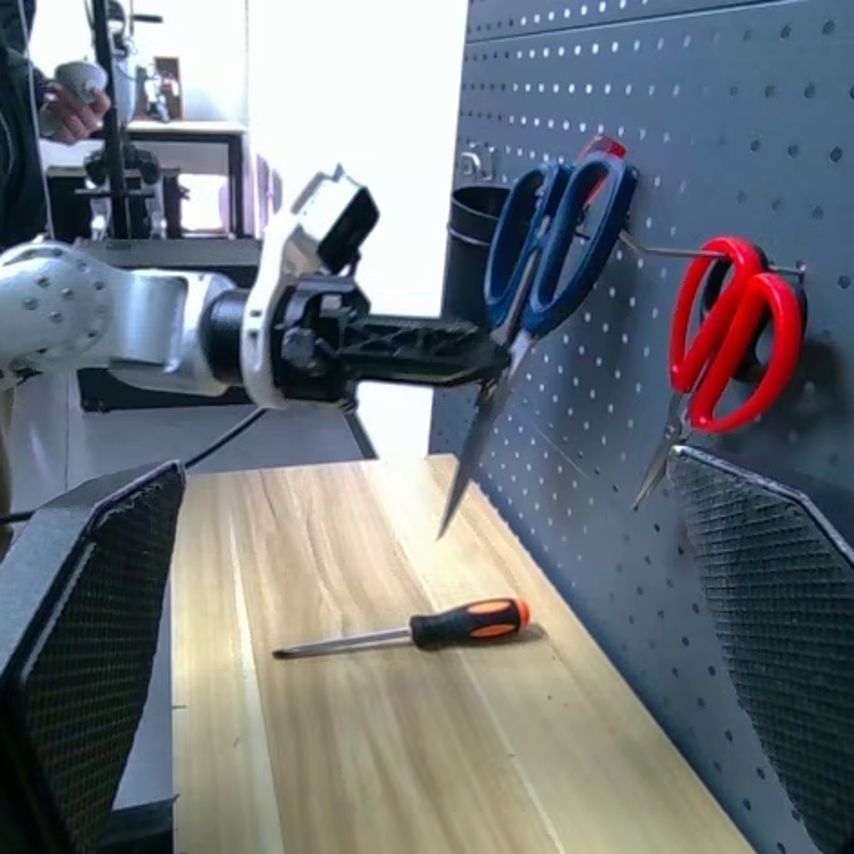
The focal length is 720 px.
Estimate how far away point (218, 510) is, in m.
0.661
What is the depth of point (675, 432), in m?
0.386
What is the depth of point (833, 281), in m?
0.295
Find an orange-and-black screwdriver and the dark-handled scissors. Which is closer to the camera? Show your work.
Orange-and-black screwdriver: at (495, 617), depth ~ 49.9 cm
Dark-handled scissors: at (758, 298), depth ~ 29.2 cm
Comparison: 29.2 < 49.9
Closer: dark-handled scissors
